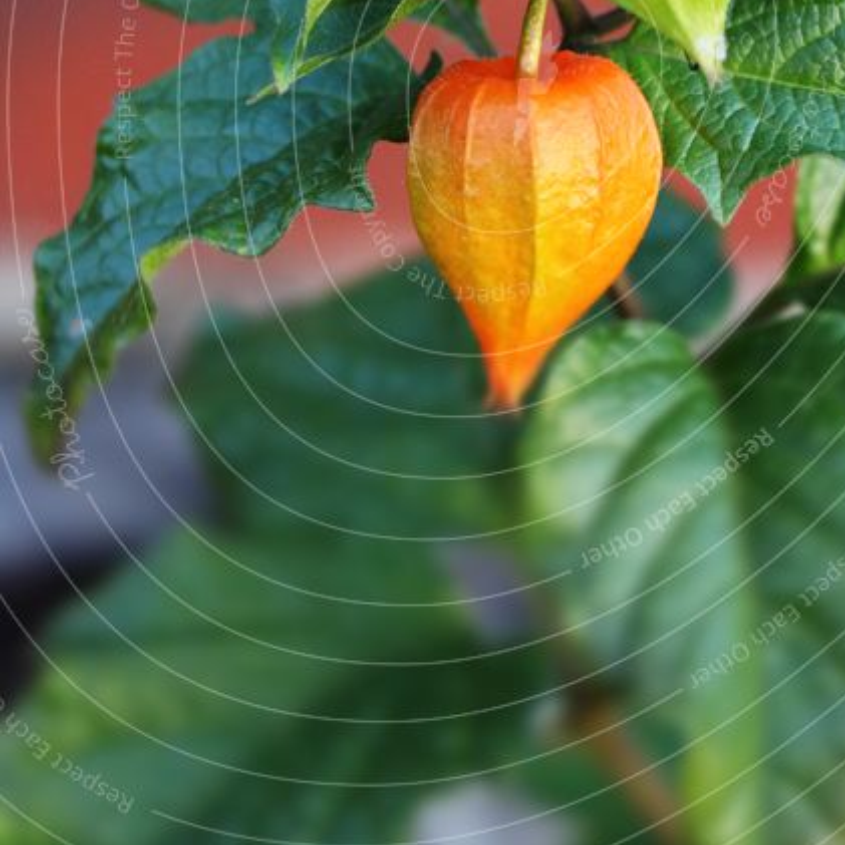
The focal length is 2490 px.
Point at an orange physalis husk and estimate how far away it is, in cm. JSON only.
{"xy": [532, 199], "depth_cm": 34.1}
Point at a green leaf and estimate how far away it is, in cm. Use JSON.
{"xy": [755, 575], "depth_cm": 39.3}
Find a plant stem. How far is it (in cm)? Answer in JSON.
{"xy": [534, 23], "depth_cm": 34.0}
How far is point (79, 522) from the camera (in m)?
0.461
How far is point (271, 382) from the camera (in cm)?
44.3
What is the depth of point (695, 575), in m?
0.393
